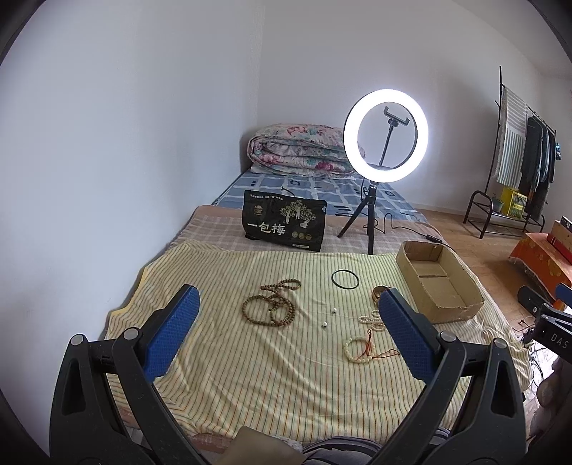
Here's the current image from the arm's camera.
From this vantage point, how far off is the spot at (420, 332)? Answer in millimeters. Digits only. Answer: 67
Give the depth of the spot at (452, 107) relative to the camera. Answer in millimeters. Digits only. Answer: 1398
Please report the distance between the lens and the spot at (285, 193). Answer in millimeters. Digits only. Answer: 1060
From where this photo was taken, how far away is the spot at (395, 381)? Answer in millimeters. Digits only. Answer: 267
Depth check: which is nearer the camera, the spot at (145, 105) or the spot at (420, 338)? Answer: spot at (420, 338)
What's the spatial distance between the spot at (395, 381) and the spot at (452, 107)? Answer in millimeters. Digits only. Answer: 2239
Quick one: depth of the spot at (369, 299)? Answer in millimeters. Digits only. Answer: 448
